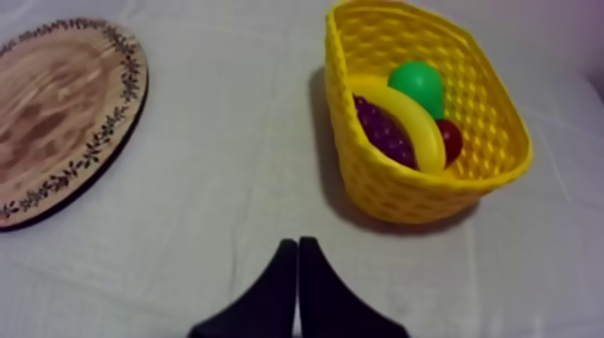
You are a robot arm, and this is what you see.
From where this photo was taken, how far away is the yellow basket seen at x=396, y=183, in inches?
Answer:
I'd estimate 9.2 inches.
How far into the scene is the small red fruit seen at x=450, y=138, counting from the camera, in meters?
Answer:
Around 0.334 meters.
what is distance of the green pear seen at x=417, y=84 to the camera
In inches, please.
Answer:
It's 13.7 inches away.
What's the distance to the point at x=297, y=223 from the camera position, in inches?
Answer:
About 11.6 inches.
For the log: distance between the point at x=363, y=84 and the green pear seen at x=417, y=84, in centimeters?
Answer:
Just about 7.4 centimeters.
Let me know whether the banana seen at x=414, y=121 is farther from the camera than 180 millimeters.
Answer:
Yep
